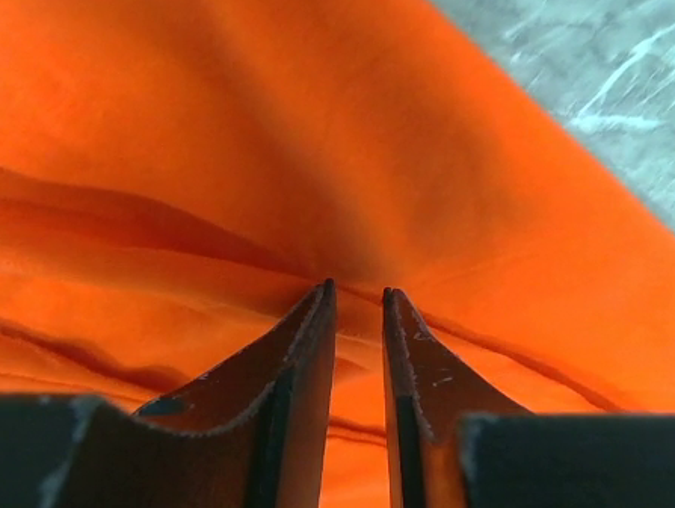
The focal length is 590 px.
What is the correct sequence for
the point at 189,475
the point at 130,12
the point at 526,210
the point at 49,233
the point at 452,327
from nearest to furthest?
the point at 189,475 → the point at 130,12 → the point at 49,233 → the point at 526,210 → the point at 452,327

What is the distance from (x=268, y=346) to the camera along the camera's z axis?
4.05 inches

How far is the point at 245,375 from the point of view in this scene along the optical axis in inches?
3.57

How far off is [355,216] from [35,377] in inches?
3.33

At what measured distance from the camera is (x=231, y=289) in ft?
0.48

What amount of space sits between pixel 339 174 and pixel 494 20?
0.160 ft

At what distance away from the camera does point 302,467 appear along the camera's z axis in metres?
0.09

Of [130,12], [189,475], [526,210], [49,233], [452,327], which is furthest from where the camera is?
[452,327]

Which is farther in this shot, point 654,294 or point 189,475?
point 654,294

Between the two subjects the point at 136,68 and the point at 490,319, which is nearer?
the point at 136,68

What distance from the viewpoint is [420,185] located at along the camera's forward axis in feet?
0.48

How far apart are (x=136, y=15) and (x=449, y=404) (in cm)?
8.5

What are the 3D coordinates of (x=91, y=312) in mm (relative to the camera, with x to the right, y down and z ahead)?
(-59, 14, 146)

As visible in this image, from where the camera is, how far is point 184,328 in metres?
0.16

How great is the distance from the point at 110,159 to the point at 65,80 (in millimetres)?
18

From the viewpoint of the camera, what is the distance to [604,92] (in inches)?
5.76

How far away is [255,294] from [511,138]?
7.5 cm

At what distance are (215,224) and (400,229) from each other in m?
0.05

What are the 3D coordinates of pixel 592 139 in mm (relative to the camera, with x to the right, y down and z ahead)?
(70, -31, 155)

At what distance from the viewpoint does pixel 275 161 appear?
13.1 cm

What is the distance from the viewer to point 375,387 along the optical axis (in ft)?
0.63

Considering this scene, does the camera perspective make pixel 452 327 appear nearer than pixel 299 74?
No

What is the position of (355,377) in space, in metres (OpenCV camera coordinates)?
(0.006, 0.038, 0.185)
